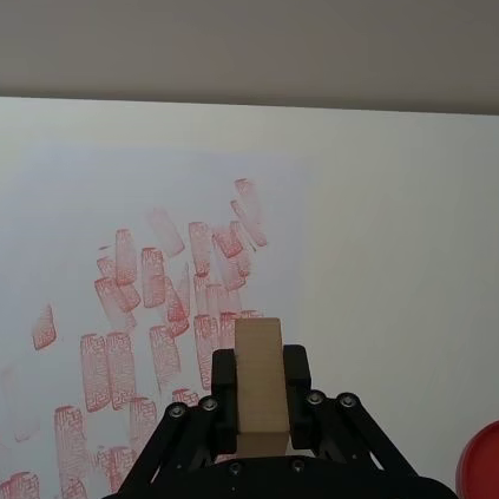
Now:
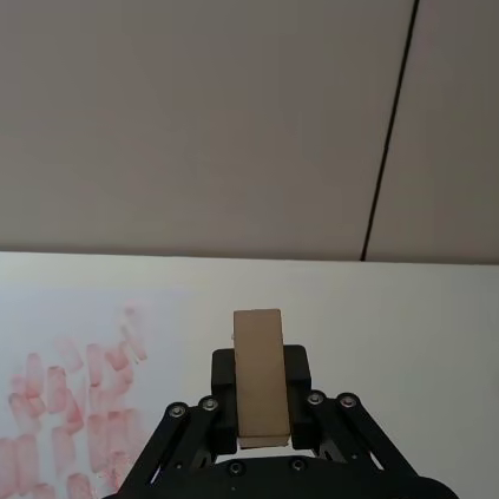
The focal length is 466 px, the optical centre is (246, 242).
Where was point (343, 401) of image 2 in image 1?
on the gripper
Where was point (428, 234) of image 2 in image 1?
out of view
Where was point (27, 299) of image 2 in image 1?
[112, 162]
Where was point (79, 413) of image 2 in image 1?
[183, 310]
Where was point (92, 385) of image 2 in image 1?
[198, 274]
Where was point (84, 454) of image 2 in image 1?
[191, 364]
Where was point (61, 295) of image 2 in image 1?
[154, 159]
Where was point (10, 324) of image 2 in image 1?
[93, 193]
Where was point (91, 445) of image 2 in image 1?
[200, 353]
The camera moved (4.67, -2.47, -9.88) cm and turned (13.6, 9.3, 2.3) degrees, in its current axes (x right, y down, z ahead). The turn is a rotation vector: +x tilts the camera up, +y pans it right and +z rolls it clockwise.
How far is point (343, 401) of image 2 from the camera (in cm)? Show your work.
Match in image 1: it moves with the camera, so can't triangulate
Depth by eye ≈ 15.1 cm
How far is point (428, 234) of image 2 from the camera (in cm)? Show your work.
Match in image 1: out of view, so can't triangulate
Depth by eye ≈ 43.1 cm
